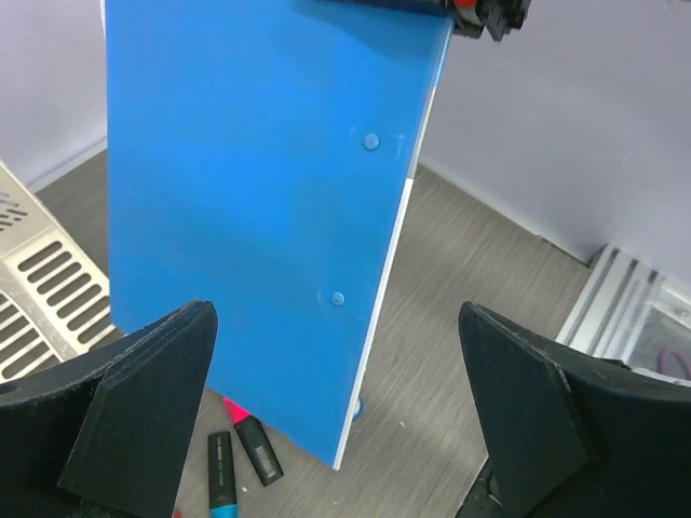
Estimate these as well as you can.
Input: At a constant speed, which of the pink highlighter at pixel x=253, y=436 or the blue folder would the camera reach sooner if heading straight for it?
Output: The blue folder
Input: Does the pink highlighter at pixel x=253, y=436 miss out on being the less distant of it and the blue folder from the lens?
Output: Yes
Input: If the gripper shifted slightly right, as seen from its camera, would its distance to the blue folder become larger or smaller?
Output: Larger
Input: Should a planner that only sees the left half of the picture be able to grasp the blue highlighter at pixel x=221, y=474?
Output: Yes
